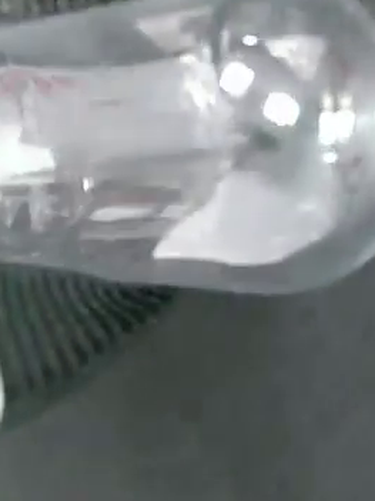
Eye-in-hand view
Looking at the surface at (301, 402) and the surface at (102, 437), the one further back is the surface at (102, 437).
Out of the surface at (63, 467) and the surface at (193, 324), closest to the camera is the surface at (193, 324).
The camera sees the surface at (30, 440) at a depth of 18.4 cm.
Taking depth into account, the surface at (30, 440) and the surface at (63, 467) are 1.2 cm apart.
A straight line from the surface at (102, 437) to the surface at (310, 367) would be 6.0 cm long.
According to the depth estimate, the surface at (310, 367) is 14.3 cm from the camera.
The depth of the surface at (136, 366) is 16.4 cm.
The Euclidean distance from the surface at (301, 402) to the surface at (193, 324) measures 3.0 cm.
